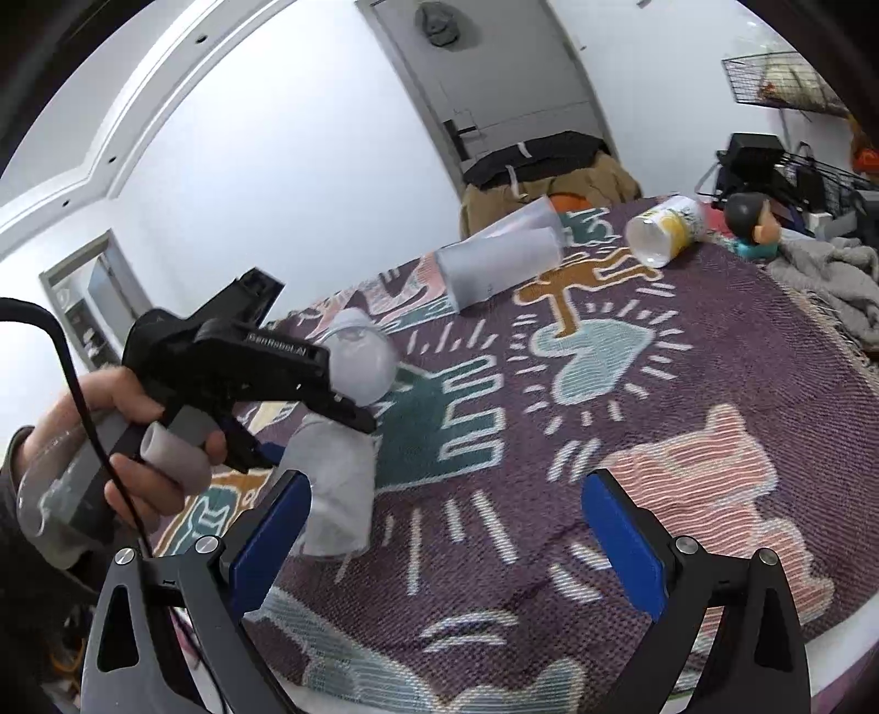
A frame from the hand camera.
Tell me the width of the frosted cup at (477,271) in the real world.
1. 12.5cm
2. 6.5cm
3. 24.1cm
2
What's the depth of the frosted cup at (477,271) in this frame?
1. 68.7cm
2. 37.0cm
2
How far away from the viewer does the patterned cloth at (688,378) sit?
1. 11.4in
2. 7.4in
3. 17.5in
2
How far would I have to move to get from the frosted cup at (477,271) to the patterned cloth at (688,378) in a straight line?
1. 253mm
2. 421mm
1
